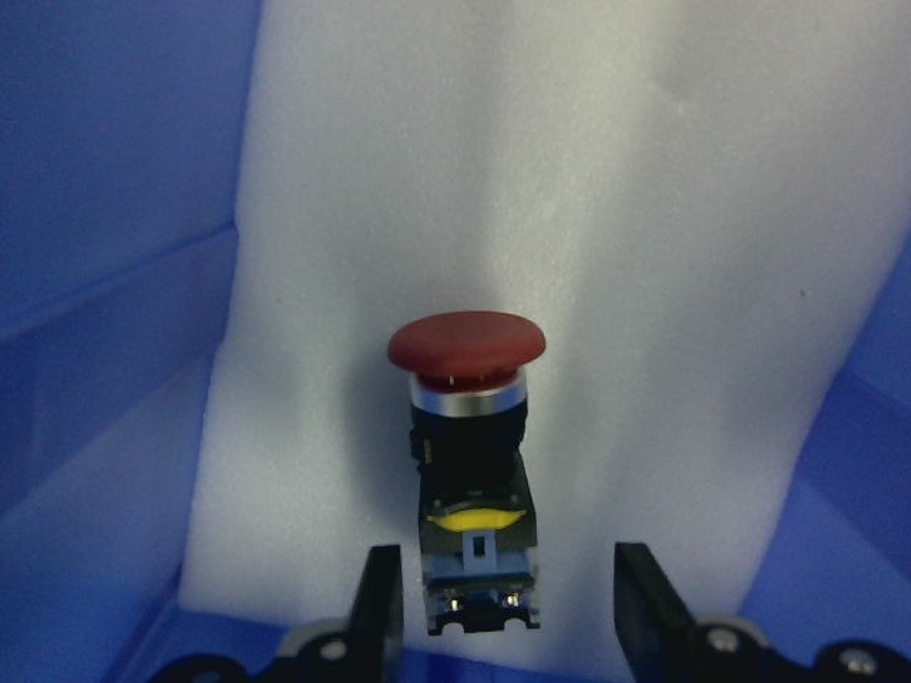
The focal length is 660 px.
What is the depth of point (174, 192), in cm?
13.7
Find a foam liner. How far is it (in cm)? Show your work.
Pixel: (669, 181)
Endpoints: (238, 268), (844, 353)
Span in the image = √((844 - 238)² + (353 - 268)²) = 612 px
Actual span ≈ 17.0 cm
Distance = focal length × actual span / span in the image = 660 × 17.0 / 612 = 18.3 cm
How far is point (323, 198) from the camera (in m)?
0.174
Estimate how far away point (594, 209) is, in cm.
17.5
